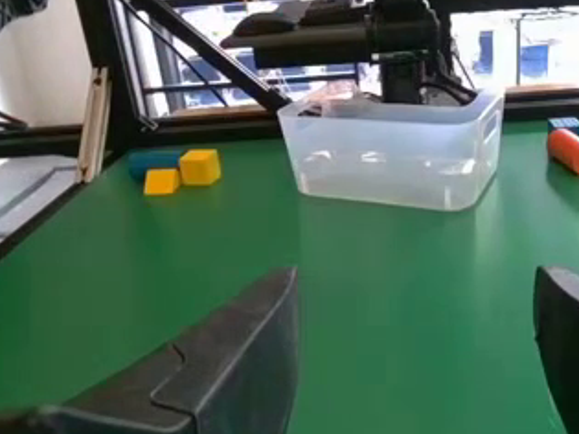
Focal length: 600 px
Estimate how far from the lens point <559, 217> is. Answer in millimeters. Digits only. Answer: 479
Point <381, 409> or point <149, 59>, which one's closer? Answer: point <381, 409>
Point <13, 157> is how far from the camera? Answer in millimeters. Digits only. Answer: 844
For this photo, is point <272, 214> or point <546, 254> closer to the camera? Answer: point <546, 254>
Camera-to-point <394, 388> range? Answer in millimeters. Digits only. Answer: 332
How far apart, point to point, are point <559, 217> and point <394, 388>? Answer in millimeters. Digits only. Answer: 242
